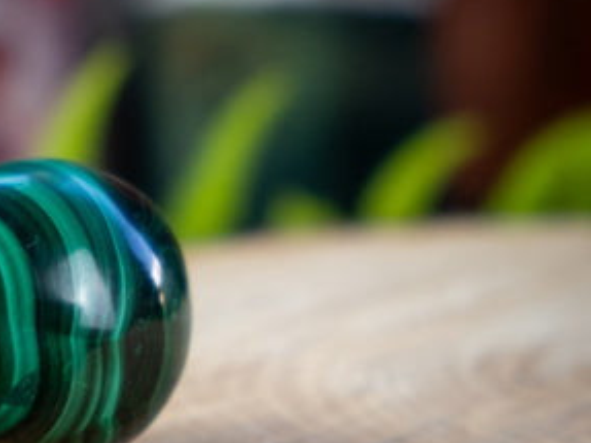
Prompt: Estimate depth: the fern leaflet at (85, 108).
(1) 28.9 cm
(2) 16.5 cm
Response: 1

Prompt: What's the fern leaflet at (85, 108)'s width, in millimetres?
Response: 7 mm.

